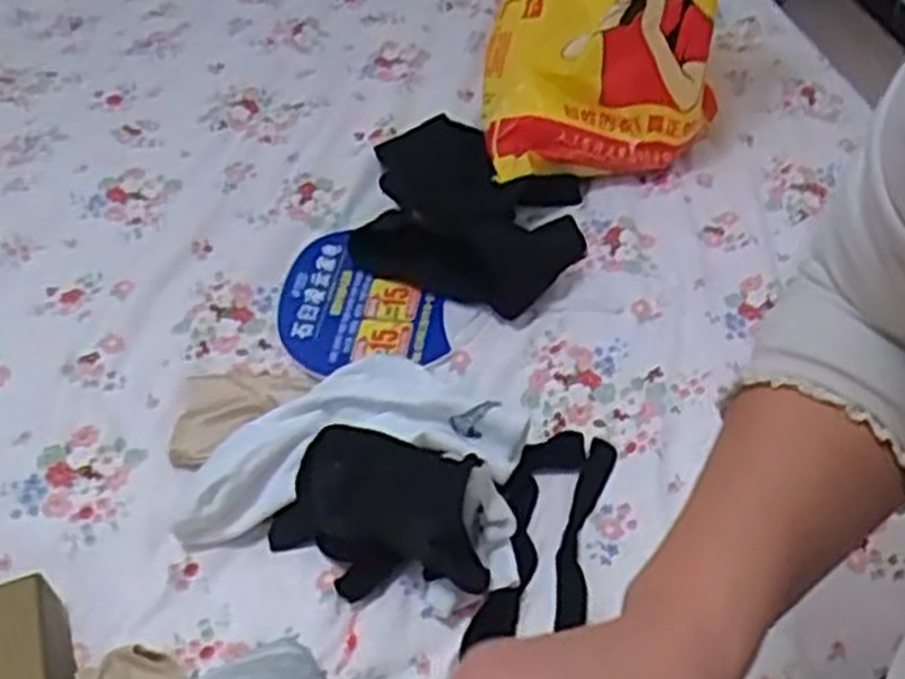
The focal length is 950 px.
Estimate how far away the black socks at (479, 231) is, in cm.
82.5
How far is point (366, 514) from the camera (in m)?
0.568
